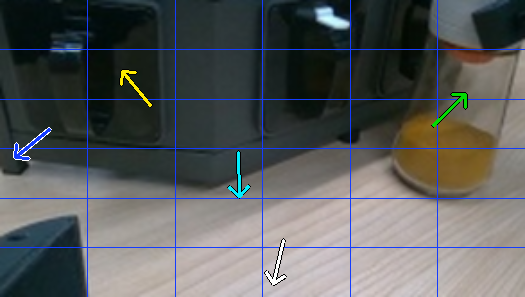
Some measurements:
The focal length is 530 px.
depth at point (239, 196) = 33 centimetres
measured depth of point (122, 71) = 30 centimetres
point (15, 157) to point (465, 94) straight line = 28 centimetres
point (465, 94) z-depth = 32 centimetres
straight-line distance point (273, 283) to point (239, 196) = 8 centimetres
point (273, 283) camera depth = 27 centimetres
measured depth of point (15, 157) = 34 centimetres
